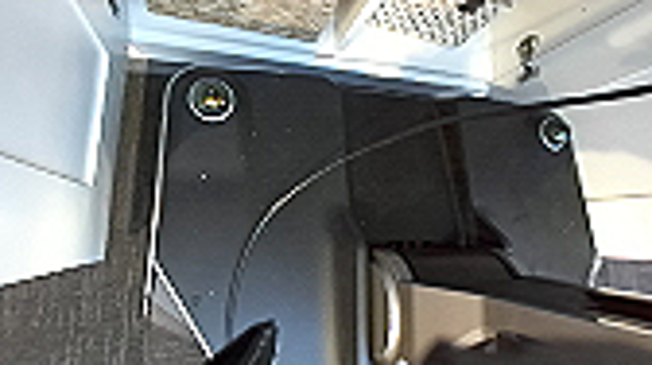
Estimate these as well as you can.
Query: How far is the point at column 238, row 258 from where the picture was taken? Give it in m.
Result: 0.386 m
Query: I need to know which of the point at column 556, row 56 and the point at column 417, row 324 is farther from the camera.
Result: the point at column 556, row 56
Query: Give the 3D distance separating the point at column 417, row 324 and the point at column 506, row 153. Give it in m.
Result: 0.353 m
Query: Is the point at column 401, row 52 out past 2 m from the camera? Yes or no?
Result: no
